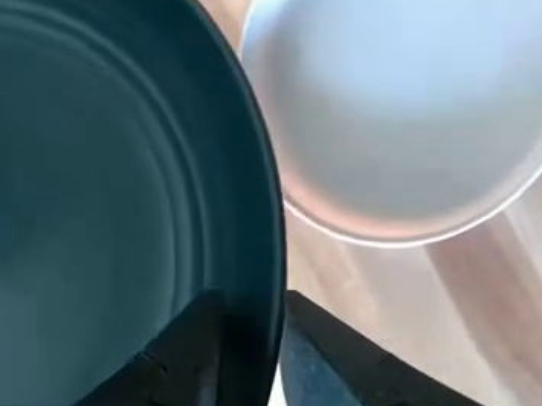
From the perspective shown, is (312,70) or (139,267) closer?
(139,267)

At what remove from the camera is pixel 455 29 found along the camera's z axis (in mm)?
261

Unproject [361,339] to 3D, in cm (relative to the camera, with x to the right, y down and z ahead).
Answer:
(1.4, 2.2, 8.2)

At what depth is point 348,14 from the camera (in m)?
0.29

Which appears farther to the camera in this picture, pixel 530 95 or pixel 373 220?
pixel 373 220

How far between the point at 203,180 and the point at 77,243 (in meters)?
0.04

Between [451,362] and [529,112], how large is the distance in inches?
5.35

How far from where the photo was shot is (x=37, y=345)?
0.423 ft

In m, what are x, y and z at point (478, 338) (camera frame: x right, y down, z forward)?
(0.108, 0.072, 0.271)

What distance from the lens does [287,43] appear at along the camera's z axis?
318 millimetres

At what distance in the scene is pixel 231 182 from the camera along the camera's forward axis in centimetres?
11.7

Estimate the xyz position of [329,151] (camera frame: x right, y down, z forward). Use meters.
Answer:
(0.034, -0.031, 0.311)

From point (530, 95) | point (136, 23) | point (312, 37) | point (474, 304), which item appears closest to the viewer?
point (136, 23)

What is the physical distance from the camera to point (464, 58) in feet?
0.85

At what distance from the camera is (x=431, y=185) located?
0.904 feet

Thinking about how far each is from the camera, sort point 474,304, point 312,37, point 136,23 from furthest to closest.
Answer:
point 312,37 → point 474,304 → point 136,23

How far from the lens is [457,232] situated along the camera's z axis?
0.845 ft

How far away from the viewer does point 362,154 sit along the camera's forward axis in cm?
29.8

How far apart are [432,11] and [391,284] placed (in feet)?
0.49

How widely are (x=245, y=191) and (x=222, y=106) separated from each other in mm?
20

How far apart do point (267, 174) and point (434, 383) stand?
5.1cm

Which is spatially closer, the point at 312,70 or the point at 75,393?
the point at 75,393

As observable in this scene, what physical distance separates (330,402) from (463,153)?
0.22 meters
